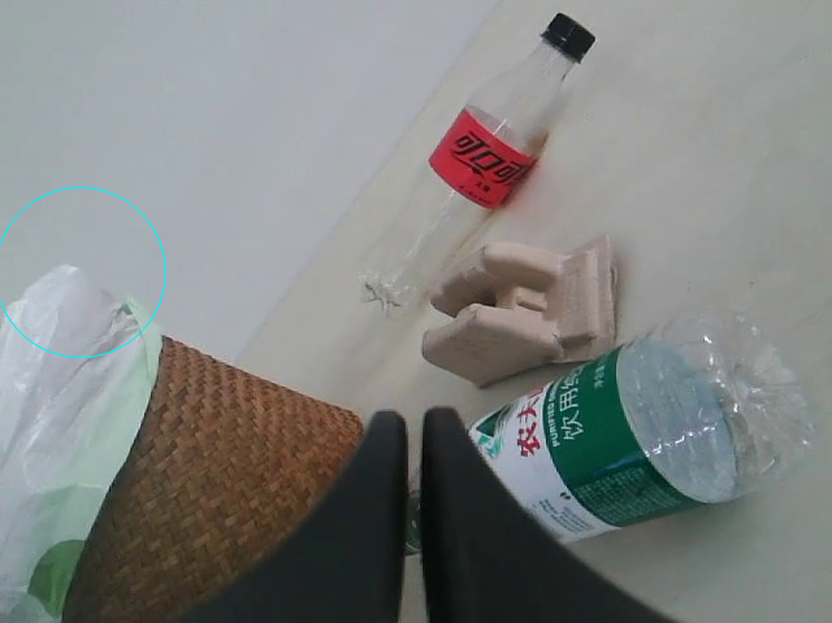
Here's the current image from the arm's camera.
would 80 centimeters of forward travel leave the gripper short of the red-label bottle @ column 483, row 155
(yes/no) no
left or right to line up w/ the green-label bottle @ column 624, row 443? right
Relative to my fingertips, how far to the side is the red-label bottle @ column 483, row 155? 5.1 centimeters right
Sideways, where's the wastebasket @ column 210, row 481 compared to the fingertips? 12.2 centimeters left
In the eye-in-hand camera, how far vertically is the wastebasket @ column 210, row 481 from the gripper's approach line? 18.0 centimeters down
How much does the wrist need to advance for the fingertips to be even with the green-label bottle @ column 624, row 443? 8.9 centimeters
